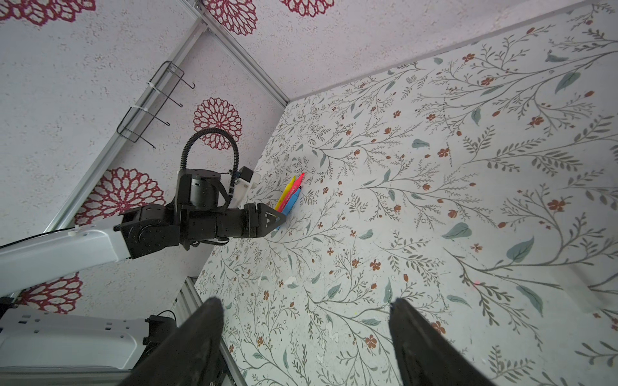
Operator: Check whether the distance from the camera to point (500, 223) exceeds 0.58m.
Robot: No
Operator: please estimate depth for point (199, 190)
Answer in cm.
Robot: That's 37.6cm.
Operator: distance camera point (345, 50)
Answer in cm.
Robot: 59.4cm from the camera.
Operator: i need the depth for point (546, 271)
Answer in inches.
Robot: Looks like 8.6in.
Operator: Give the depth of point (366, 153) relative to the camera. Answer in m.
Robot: I'd say 0.459m.
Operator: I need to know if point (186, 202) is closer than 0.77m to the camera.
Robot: Yes
